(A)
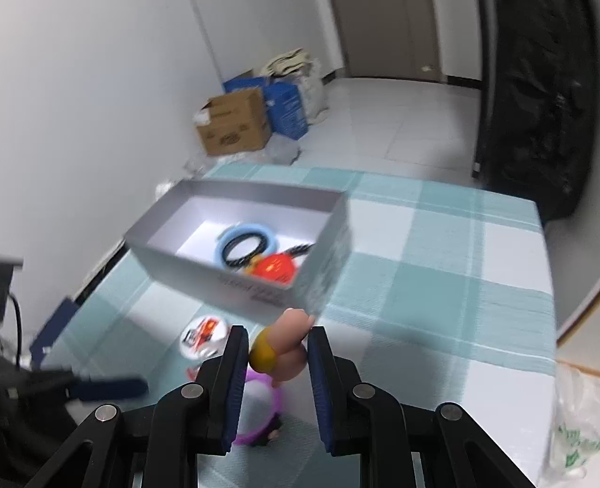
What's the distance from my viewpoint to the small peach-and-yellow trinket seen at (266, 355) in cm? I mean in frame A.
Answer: 12.1 cm
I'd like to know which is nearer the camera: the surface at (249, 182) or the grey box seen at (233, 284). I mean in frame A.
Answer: the grey box seen at (233, 284)
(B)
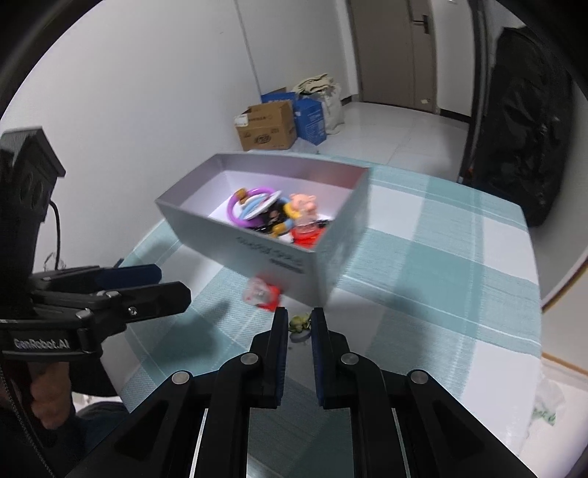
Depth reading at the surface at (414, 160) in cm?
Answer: 104.9 cm
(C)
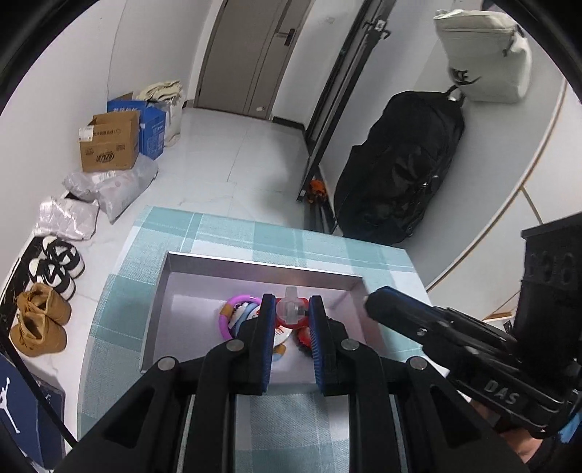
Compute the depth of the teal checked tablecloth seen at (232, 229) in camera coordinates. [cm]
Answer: 28.6 cm
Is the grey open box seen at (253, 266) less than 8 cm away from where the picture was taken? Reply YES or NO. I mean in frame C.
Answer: NO
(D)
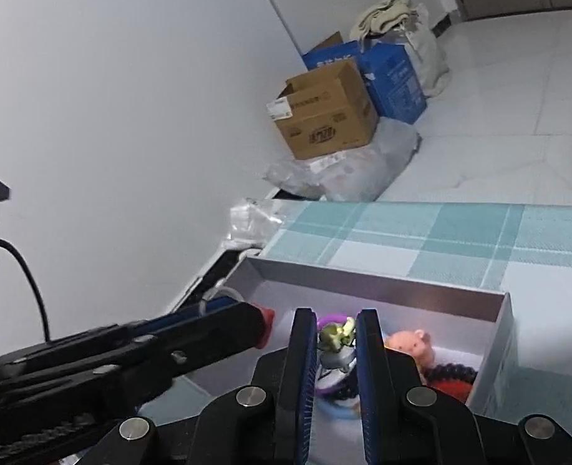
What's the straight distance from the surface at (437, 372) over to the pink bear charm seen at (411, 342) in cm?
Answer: 2.4 cm
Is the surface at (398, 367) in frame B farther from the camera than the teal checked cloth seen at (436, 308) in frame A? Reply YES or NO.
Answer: NO
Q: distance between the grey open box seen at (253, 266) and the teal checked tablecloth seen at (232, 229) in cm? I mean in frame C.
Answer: 12.2 cm
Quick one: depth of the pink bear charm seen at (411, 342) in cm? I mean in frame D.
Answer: 19.0 cm
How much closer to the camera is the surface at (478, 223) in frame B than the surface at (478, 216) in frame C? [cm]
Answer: 16.0 cm
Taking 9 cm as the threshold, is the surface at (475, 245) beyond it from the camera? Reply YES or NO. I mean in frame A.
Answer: YES
